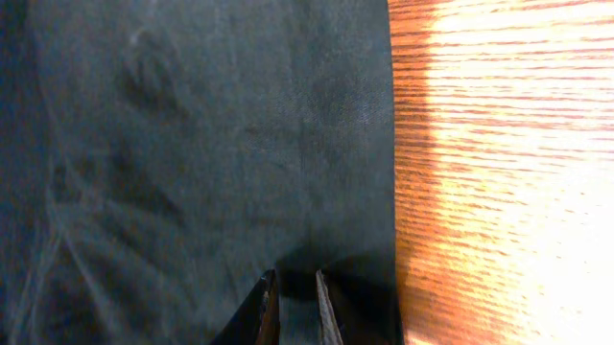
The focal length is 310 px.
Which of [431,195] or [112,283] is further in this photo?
[112,283]

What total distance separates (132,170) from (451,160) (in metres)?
0.124

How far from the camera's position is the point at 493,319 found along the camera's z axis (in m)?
0.081

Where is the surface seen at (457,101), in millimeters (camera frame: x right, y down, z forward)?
(39, -18, 79)

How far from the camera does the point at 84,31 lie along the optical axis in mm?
134

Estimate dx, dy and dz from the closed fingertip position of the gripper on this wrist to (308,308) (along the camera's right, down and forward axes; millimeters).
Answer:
(2, 10, 8)

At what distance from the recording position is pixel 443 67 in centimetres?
8.0

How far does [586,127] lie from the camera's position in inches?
2.68

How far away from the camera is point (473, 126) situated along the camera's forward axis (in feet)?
0.256

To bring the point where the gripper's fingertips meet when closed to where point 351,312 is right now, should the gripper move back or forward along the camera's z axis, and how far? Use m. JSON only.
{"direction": "back", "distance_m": 0.029}

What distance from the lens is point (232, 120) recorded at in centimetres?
10.7

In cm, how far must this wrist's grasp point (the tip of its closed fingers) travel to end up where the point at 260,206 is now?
3.0

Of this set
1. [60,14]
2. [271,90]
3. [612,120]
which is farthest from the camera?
[60,14]

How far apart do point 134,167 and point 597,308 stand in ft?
0.513

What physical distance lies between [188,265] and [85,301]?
0.075m

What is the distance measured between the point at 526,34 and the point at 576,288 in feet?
0.198

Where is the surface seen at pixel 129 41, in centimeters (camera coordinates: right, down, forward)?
(-7.0, -5.2, 12.4)

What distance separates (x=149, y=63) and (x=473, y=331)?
142mm

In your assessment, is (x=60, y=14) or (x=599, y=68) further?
(x=60, y=14)

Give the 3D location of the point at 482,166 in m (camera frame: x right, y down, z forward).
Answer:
(0.045, -0.001, 0.078)

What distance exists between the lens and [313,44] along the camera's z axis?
91 millimetres

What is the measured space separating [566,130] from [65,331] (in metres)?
0.230

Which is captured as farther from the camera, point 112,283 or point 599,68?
point 112,283

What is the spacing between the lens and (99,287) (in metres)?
0.148

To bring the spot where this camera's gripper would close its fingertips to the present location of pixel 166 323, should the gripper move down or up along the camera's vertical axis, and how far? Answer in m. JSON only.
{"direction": "down", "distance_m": 0.031}

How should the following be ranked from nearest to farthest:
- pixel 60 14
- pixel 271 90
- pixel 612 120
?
pixel 612 120 → pixel 271 90 → pixel 60 14

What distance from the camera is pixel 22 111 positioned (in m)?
0.162
